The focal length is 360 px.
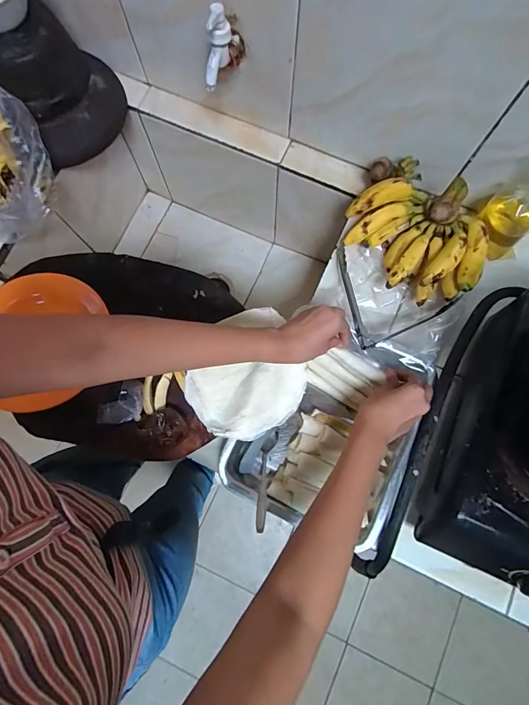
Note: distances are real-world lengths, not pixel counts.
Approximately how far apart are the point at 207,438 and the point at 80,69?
63.7cm

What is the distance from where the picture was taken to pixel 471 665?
114.2 cm

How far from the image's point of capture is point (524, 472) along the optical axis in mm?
440

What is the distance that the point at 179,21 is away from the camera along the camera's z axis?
21.76 inches

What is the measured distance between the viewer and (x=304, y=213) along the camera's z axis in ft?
2.58

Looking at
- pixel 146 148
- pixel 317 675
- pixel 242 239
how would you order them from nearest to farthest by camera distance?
pixel 146 148
pixel 242 239
pixel 317 675

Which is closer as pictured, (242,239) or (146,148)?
(146,148)

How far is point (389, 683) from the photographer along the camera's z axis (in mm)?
1137

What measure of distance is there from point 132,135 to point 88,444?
625 millimetres

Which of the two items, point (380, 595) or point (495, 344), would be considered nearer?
point (495, 344)

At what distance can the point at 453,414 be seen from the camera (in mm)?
550

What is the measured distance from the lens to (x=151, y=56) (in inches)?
24.87

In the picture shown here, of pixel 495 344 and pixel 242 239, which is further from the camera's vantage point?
pixel 242 239

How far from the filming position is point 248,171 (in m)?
0.72

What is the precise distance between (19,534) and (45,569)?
28 mm

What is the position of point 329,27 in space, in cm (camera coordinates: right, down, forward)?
(8.7, -43.5, 48.2)

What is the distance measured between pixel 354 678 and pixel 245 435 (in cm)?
116.5

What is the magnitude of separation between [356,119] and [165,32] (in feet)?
1.11

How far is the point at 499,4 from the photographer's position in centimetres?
38.5

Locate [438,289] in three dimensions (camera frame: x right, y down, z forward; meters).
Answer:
(0.287, -0.104, 0.595)

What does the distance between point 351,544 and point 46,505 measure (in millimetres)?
283

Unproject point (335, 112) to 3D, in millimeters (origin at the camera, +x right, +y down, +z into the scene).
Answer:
(115, -390, 586)

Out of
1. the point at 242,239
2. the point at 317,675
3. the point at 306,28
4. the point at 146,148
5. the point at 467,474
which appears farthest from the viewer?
the point at 317,675
